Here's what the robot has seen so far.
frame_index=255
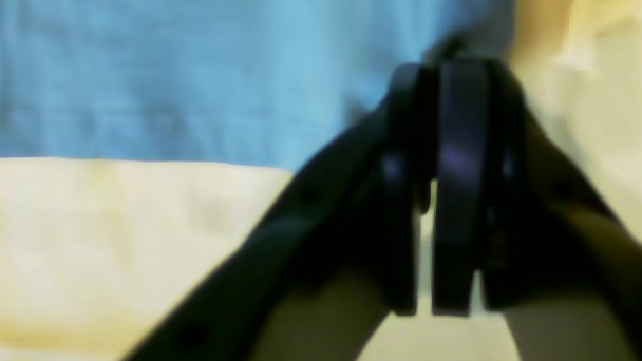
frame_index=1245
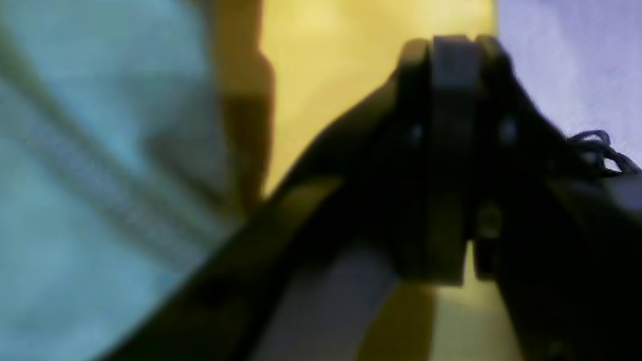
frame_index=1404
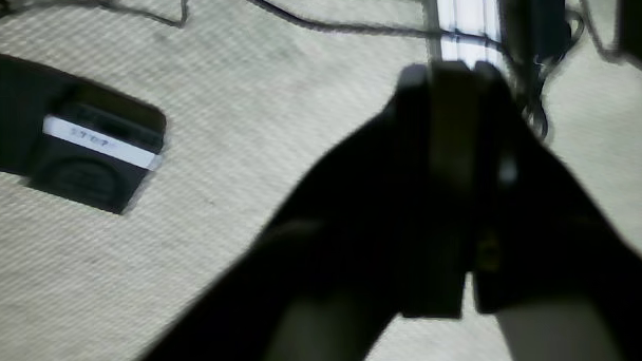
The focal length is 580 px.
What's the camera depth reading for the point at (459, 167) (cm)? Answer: 9.0
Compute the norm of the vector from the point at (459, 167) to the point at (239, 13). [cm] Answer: 53.4
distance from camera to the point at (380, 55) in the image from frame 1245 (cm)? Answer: 16.0
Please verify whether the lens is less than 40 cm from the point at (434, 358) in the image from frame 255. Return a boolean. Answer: true
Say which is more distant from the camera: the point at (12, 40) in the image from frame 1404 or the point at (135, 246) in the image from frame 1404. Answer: point at (135, 246) in the image from frame 1404
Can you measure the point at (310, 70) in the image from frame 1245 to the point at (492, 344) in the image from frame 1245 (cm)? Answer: 8.8
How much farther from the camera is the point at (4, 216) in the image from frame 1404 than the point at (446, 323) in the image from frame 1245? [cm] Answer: 54.7
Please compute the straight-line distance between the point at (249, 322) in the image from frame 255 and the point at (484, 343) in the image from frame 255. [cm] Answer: 16.3
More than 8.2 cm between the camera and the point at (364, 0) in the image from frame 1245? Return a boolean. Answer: true
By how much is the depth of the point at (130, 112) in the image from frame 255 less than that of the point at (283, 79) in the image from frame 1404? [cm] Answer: 40.3
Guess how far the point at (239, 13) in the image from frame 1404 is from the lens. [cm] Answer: 58.8
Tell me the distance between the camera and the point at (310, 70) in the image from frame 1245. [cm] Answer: 15.9
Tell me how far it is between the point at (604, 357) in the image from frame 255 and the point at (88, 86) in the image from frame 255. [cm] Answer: 20.7
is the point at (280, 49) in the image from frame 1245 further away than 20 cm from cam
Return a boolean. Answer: false
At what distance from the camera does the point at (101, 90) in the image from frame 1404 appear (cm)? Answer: 61.9
